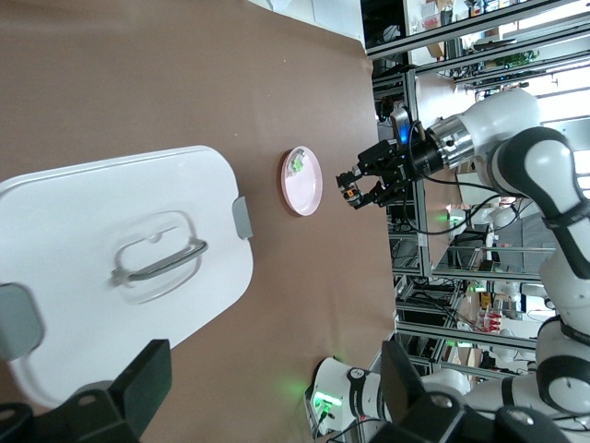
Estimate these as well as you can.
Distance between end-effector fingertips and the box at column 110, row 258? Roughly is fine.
29 cm
